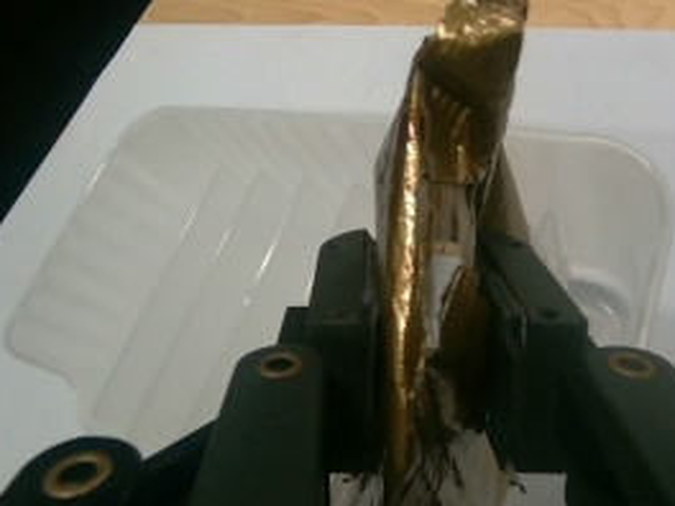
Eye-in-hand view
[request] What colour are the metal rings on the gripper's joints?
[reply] Brass or gold
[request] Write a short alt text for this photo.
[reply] A dark gripper holds a crinkled, shiny foil item above a clear plastic tray.
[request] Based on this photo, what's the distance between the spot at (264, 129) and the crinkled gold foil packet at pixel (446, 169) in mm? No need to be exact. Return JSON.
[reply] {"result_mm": 170}
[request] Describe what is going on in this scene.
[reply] A gripper with two dark jaws is squeezing a crumpled, shiny wrapped item. Behind it, a see-through ridged plastic tray rests on a white surface, with a strip of light wood at the top.
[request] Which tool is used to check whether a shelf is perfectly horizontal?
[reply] A spirit level
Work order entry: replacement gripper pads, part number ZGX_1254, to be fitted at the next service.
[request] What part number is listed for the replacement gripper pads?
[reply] The part number listed is ZGX_1254.
